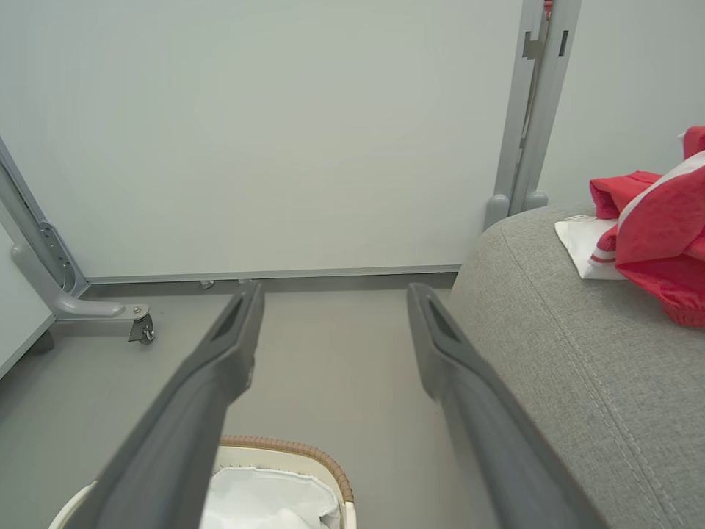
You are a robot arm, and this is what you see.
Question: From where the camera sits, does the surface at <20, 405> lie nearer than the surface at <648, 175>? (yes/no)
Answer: no

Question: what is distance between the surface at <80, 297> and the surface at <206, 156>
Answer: 566 millimeters

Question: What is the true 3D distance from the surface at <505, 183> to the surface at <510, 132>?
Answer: 92 millimeters

